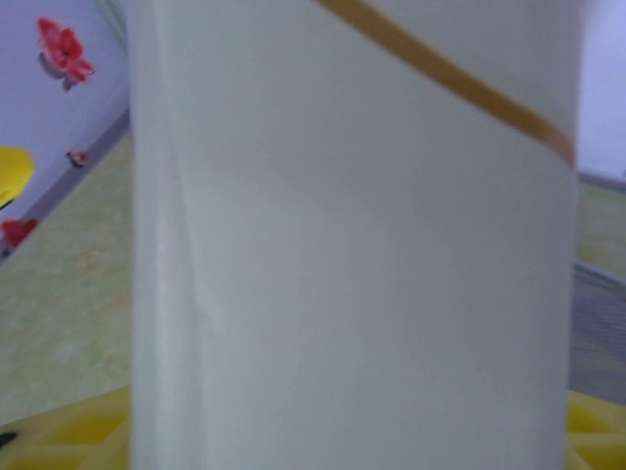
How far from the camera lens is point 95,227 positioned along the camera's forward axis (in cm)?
63.4

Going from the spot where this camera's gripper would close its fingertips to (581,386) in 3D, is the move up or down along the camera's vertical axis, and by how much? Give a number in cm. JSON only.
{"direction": "down", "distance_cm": 12.5}

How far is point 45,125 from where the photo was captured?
26.95 inches

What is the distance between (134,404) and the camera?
73 millimetres

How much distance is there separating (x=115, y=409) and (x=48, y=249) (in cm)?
68.8

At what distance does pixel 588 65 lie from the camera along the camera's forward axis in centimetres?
42.9

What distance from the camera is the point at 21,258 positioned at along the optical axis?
2.049 ft

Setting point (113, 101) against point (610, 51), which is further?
point (113, 101)

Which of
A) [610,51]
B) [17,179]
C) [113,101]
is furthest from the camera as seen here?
[113,101]

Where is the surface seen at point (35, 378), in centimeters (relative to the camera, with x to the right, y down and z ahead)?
(-37.8, 19.3, 50.9)

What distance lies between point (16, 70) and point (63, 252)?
30.8 centimetres

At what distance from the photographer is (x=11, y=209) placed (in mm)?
678

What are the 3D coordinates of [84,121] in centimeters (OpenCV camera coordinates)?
(-45.7, -22.4, 74.5)

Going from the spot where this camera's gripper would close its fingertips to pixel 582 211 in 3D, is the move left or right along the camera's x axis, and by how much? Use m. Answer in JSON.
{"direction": "right", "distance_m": 0.357}

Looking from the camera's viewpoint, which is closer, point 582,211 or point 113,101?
point 582,211

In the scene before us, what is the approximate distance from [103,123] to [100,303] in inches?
16.39

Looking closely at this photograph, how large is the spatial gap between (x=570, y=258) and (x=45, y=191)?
0.881m

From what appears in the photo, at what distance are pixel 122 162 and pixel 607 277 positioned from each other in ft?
2.560

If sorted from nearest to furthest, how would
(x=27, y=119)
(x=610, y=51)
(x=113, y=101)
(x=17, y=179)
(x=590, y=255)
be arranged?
(x=17, y=179) → (x=610, y=51) → (x=590, y=255) → (x=27, y=119) → (x=113, y=101)

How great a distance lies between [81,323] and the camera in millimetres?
542

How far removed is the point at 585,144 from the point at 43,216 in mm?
870

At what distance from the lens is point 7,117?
62.9 centimetres

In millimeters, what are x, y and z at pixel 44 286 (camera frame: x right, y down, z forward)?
(-422, 79, 586)

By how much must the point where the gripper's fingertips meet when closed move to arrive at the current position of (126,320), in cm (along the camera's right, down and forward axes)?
(-26.8, 8.3, 43.9)

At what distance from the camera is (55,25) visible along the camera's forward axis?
0.646m

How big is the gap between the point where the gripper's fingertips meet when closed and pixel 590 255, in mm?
514

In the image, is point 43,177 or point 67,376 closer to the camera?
point 67,376
